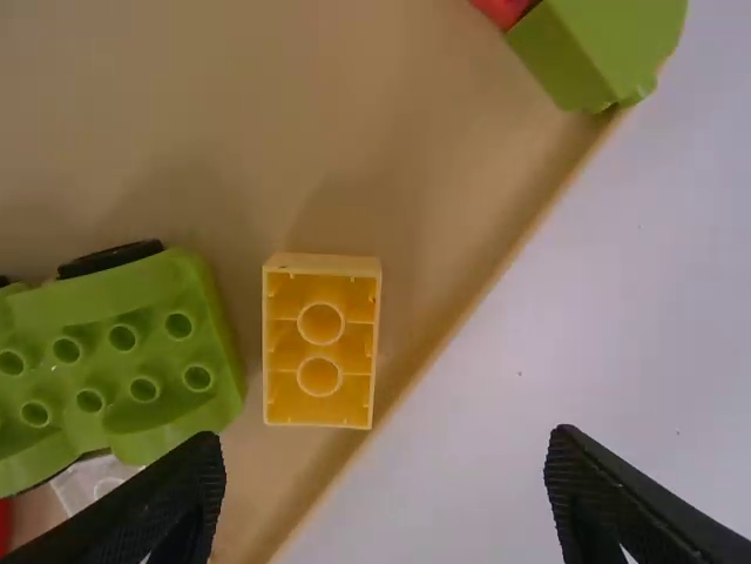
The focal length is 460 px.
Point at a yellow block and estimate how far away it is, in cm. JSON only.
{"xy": [319, 341], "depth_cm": 12.9}
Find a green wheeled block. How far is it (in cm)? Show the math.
Position in the image: (123, 354)
Endpoints: (82, 264), (128, 462)
Size in pixels = √((128 - 82)² + (462 - 264)²) = 203 px
Actual size ≈ 5.8 cm
Depth = focal length · actual size / size in pixels = 460 · 5.8 / 203 = 13.1 cm
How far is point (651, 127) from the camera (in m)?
0.142
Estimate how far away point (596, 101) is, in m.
0.117
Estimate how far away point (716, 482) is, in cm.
17.9
